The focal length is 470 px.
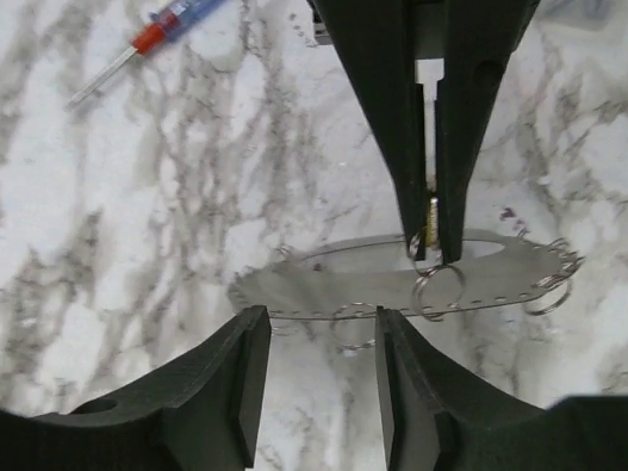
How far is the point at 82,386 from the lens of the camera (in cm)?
30.5

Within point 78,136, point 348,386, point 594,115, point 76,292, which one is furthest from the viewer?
point 78,136

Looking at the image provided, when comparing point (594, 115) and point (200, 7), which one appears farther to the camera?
point (200, 7)

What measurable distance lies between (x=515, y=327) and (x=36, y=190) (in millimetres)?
357

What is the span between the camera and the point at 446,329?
273 millimetres

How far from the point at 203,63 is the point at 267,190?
5.06 inches

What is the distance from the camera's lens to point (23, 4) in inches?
17.53

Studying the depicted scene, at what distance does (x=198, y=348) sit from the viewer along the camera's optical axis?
104mm

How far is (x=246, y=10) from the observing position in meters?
0.392

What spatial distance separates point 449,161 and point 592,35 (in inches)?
10.39

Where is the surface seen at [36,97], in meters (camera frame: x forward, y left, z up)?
(0.402, 0.228, 0.113)

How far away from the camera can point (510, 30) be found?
0.112 metres

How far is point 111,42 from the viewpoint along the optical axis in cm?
40.8

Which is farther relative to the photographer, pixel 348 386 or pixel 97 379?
pixel 97 379

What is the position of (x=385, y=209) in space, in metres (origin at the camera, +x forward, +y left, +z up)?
(0.308, -0.047, 0.017)

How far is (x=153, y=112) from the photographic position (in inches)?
14.69

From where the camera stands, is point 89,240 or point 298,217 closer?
point 298,217

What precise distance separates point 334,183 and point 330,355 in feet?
0.381

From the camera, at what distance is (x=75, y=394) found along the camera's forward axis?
30.4 centimetres

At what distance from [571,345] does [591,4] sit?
0.245 m

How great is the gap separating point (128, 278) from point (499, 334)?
0.807ft

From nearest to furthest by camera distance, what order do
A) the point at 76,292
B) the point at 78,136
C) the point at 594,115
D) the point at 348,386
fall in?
the point at 348,386, the point at 594,115, the point at 76,292, the point at 78,136

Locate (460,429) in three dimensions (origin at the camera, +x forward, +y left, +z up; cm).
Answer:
(5.4, -1.8, -2.4)
